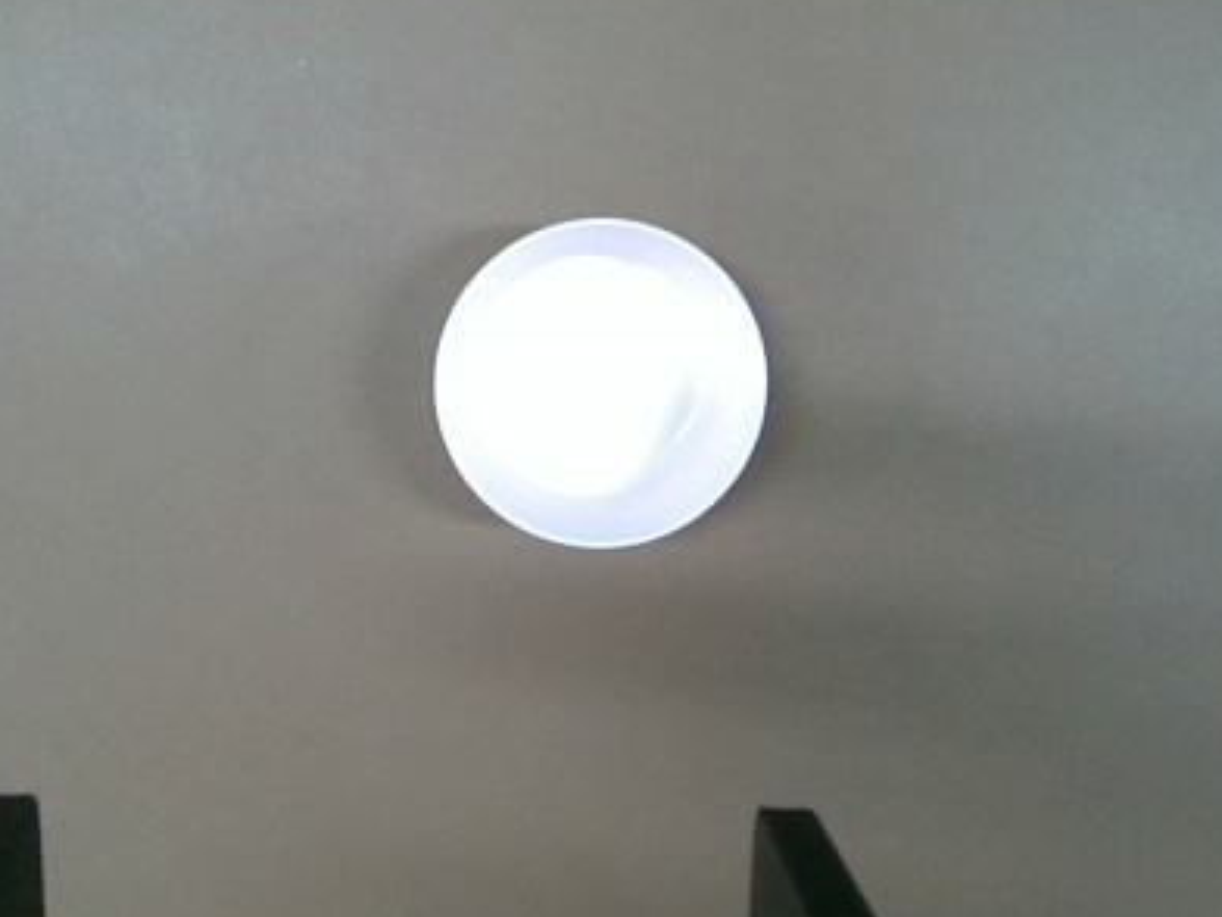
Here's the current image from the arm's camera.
The white bowl is how far from the camera?
Around 0.46 meters.
Grasp planning: width of the white bowl?
Around 0.12 meters.
